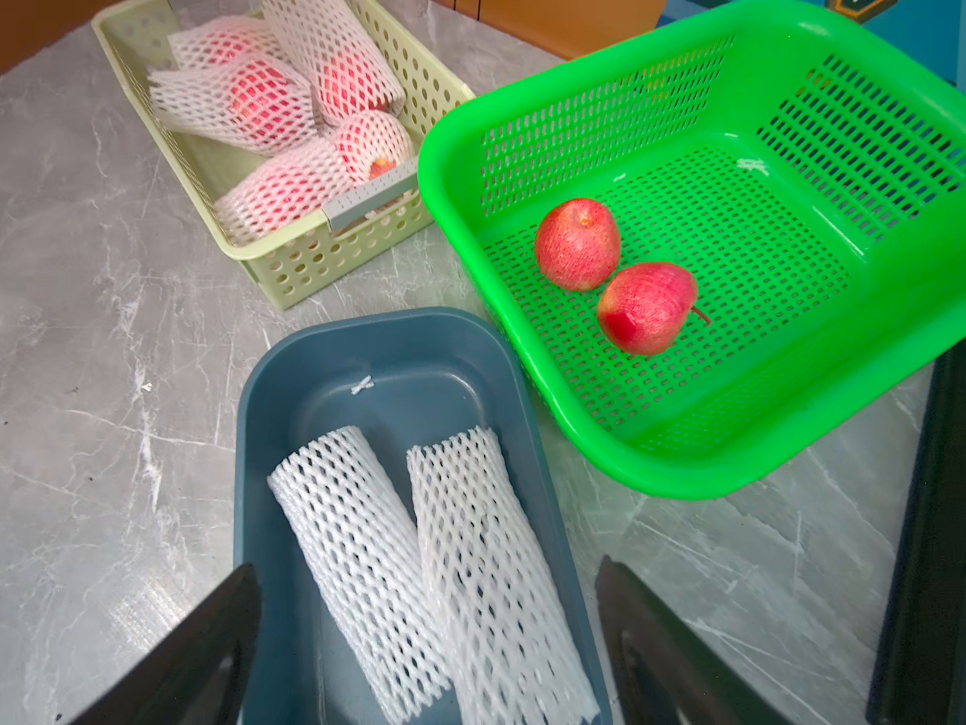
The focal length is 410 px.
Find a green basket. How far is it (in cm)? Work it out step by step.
Location: (442, 157)
Endpoints: (642, 36), (864, 406)
Apparent size = sqrt((864 - 642)**2 + (406 - 36)**2) = 431 px
Actual size ~ 28.1 cm
Distance = focal length * actual size / apparent size = 410 * 28.1 / 431 = 26.7 cm
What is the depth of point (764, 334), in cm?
32.1
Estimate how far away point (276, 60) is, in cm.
36.3
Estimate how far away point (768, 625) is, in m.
0.249
